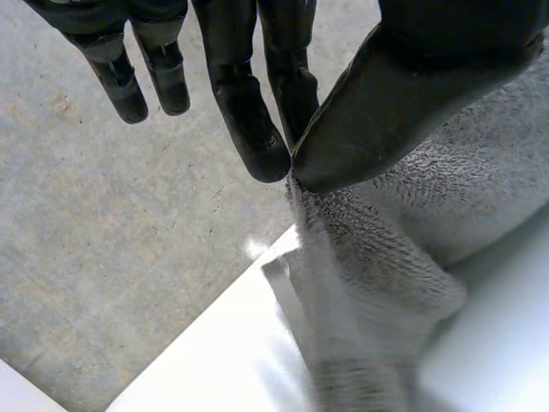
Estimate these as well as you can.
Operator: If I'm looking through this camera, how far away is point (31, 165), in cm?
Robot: Depth: 51.4 cm.
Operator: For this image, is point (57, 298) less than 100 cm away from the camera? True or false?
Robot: true
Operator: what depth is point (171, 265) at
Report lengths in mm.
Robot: About 585 mm.
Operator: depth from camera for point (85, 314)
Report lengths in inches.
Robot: Estimated at 21.3 in.
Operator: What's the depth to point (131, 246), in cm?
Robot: It's 56.4 cm away.
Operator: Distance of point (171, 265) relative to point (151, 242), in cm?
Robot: Approximately 5.3 cm.
